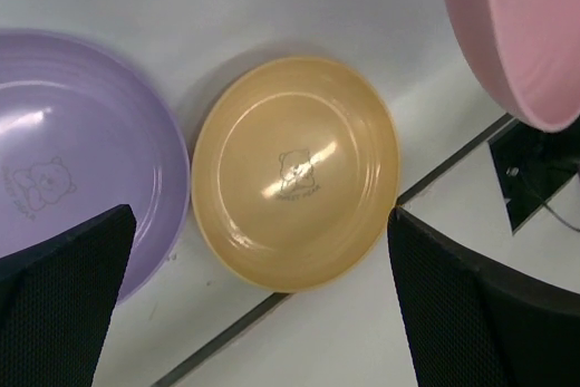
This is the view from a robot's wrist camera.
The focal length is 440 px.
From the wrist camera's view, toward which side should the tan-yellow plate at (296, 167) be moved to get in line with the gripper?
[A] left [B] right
[A]

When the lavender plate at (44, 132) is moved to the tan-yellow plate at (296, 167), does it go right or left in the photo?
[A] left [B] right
[B]

